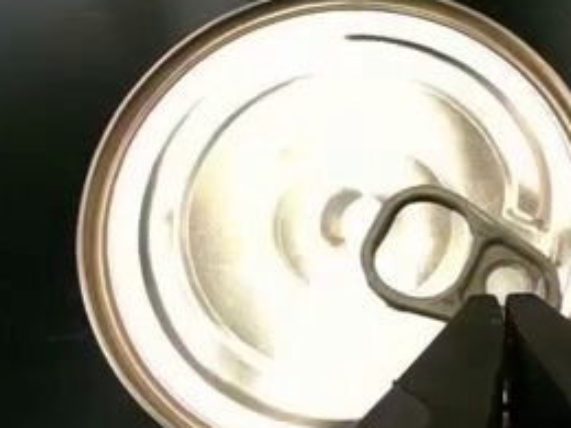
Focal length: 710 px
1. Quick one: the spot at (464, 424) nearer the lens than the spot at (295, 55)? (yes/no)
yes
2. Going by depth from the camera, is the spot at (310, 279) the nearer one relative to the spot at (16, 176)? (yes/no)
yes
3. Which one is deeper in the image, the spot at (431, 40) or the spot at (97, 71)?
The spot at (97, 71) sits farther back.
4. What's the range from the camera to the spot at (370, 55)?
About 13.9 centimeters.
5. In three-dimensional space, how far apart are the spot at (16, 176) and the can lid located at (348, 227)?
12.2 centimeters or so.
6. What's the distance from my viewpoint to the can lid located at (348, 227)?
Close to 13.6 centimeters.
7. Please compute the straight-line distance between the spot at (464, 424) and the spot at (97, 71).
About 19.7 centimeters, straight-line.
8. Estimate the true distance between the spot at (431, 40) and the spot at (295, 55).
Around 2.7 centimeters.
